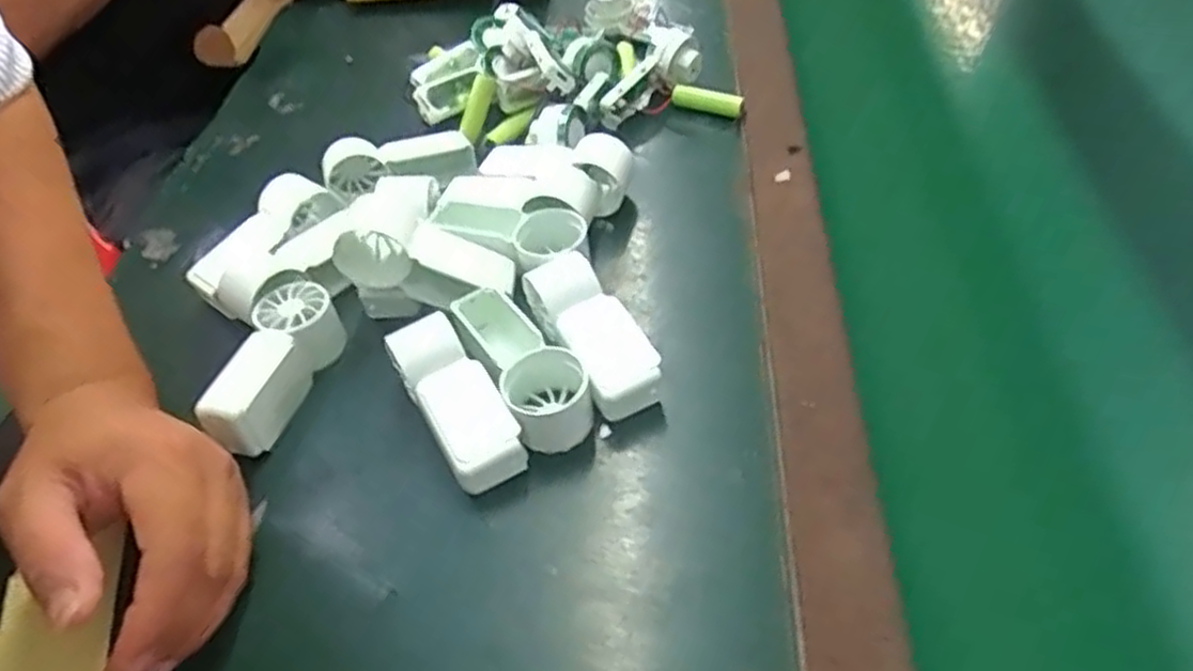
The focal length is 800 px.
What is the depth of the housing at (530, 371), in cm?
39.6
